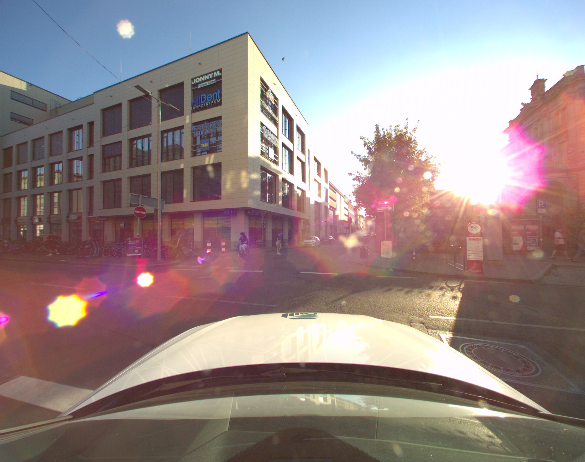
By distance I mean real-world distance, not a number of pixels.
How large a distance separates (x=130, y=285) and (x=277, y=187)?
19322 millimetres

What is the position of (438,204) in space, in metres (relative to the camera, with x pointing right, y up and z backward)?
(36.92, 6.41, -57.10)

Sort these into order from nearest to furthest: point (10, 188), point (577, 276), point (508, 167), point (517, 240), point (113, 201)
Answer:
point (577, 276)
point (517, 240)
point (508, 167)
point (10, 188)
point (113, 201)

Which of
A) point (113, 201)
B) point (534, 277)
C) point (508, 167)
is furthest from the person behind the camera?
point (113, 201)

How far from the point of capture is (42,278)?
26.4ft

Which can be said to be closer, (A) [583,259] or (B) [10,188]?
(A) [583,259]

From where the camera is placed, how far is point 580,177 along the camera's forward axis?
2288 centimetres

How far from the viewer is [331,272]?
923cm

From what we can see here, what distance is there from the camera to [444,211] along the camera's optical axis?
56.6 metres

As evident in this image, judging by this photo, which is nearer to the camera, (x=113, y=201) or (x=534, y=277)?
(x=534, y=277)

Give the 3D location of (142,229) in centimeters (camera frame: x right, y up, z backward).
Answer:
(-1852, -4, -2634)

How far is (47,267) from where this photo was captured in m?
11.0

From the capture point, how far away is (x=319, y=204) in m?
47.9

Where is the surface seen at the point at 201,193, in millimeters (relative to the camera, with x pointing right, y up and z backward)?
(-21637, 8149, -49672)

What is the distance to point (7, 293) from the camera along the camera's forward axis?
6.08 metres

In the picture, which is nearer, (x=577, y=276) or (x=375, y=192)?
(x=577, y=276)

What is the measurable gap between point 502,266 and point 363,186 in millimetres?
9694

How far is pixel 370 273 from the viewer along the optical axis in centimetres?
911

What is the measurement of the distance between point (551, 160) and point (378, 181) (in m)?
26.2

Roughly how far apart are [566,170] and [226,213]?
35.6m

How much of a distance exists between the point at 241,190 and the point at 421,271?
15.1m

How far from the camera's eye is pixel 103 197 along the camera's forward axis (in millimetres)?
27060

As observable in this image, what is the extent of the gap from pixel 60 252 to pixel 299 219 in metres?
25.6
